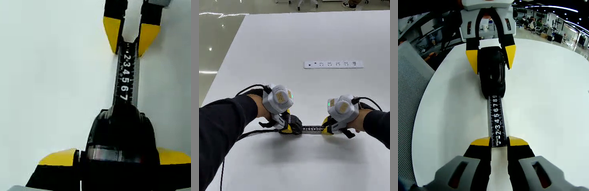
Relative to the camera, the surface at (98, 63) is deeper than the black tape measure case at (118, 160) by 4.7 inches.
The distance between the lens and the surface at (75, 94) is 7.7 inches.
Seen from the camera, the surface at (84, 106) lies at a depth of 7.4 inches.
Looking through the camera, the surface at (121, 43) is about 7.7 inches away.
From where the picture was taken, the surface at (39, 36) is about 9.3 inches away.
